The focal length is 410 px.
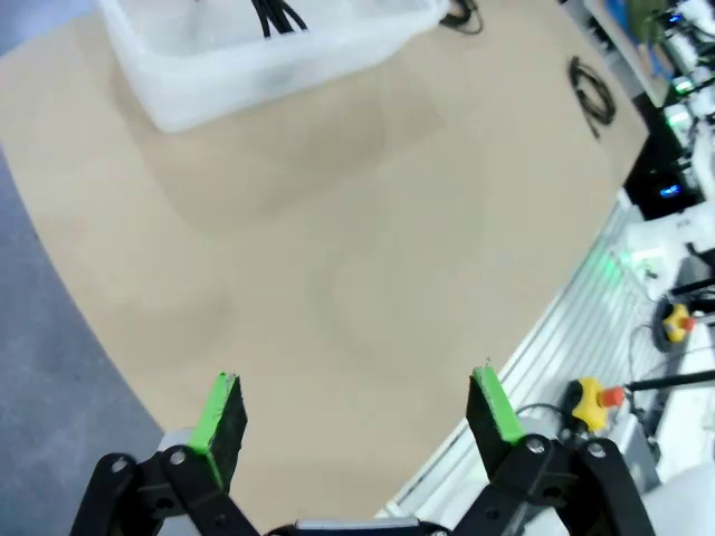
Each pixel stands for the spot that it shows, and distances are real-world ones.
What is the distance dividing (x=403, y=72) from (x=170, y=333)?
15.96 inches

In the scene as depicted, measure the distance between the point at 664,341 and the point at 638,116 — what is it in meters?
0.608

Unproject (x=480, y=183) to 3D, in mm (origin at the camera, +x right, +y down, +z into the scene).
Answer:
(154, -113, 474)

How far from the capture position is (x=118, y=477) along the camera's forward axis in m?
0.082

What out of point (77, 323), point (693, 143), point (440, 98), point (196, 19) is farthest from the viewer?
point (693, 143)

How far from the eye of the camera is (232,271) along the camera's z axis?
326 mm

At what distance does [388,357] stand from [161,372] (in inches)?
7.86

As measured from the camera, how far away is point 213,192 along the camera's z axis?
333 mm

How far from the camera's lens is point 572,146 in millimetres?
604

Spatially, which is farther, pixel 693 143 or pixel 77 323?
pixel 693 143

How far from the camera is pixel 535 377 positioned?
641mm

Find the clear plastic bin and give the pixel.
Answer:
[236, 67]

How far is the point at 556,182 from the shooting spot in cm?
55.3

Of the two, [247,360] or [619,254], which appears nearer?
[247,360]

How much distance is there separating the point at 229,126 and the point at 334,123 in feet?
0.365

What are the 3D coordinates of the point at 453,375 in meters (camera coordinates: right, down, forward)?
(0.098, 0.102, 0.393)

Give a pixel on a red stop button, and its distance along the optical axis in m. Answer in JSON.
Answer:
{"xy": [592, 395], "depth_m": 0.612}

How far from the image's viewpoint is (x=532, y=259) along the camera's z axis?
1.588ft

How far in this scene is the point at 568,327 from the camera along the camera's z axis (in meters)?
0.707
